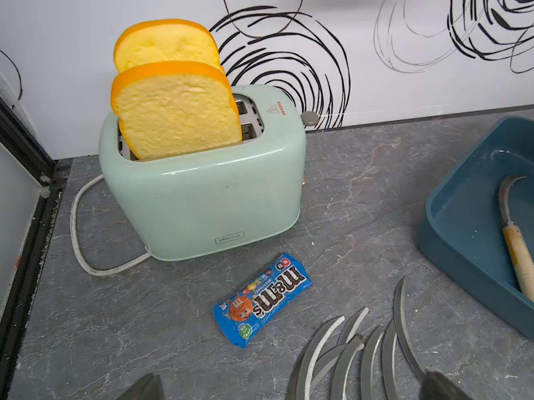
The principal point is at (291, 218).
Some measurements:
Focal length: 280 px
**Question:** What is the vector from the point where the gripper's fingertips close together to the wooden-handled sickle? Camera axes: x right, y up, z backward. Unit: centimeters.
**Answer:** [32.5, -2.7, -28.3]

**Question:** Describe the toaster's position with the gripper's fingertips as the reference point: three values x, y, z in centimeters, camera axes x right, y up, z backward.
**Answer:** [-9.1, 7.3, -21.4]

